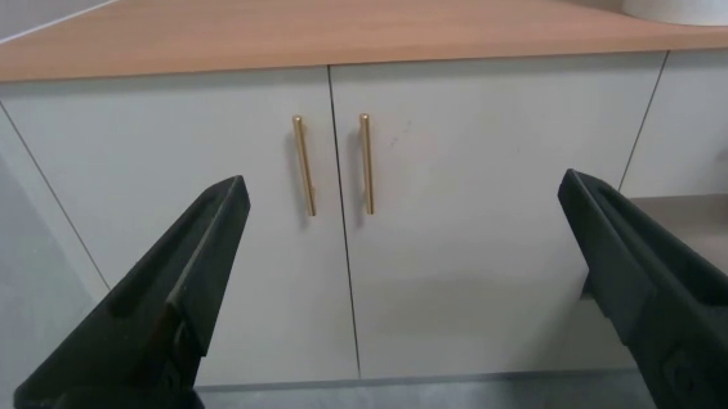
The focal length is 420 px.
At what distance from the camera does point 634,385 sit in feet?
3.04

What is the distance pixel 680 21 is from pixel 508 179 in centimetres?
26.7

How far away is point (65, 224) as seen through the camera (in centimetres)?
57.8

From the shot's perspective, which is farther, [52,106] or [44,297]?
[44,297]

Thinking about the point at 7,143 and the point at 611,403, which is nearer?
the point at 7,143

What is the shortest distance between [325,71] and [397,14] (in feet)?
0.64

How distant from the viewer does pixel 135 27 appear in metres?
0.59

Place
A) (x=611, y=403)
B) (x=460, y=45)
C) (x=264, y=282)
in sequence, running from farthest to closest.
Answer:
(x=611, y=403) > (x=264, y=282) > (x=460, y=45)

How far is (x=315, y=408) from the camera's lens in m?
0.94

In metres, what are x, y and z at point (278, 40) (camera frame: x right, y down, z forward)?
(-0.098, -0.190, 0.486)

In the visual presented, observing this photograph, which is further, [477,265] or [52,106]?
[477,265]

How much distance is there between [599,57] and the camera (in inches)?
18.42

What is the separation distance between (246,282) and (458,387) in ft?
1.89

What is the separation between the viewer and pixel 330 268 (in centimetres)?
65.9

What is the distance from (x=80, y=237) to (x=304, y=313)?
1.161ft

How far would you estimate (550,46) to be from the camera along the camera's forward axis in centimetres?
45.1

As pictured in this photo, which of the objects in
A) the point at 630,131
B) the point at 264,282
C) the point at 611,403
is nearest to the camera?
the point at 630,131

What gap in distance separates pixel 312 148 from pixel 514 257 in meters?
0.37

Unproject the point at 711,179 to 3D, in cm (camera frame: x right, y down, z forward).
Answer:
(50.4, -3.6, 58.5)

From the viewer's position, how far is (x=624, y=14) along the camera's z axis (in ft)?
1.76

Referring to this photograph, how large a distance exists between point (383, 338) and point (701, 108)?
23.85 inches

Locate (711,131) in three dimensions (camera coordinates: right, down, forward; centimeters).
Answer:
(46.2, -9.7, 53.7)

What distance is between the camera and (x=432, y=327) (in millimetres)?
767
